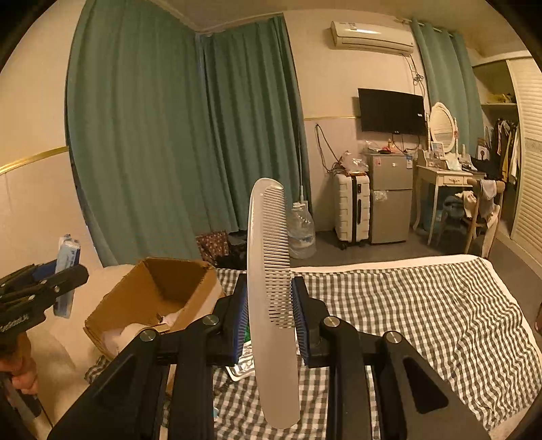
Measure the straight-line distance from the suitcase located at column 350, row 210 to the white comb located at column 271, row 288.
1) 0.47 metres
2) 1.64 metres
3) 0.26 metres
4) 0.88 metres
2
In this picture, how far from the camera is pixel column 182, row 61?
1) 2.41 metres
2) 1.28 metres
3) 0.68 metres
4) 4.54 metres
2
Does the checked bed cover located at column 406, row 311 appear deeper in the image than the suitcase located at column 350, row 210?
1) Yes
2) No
2
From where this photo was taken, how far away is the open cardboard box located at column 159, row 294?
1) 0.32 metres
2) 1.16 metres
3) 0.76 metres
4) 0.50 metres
4
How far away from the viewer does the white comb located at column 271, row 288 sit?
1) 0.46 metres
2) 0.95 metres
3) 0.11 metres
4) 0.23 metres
3
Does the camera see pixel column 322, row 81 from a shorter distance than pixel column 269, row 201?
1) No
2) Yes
1
